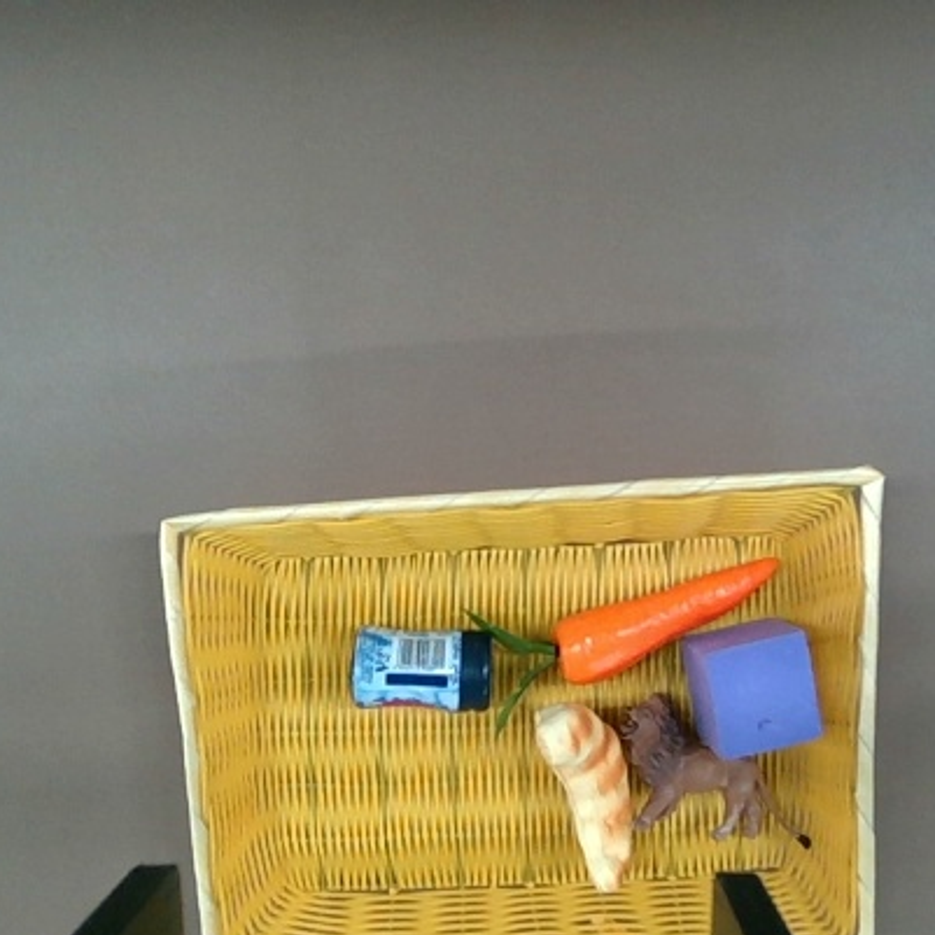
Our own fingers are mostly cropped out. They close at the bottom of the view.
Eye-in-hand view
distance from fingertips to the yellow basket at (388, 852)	16.5 inches
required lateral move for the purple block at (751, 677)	right
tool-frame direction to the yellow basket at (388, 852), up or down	down
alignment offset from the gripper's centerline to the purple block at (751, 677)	5.6 inches to the right, then 1.6 inches down
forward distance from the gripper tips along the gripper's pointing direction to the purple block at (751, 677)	12.6 inches
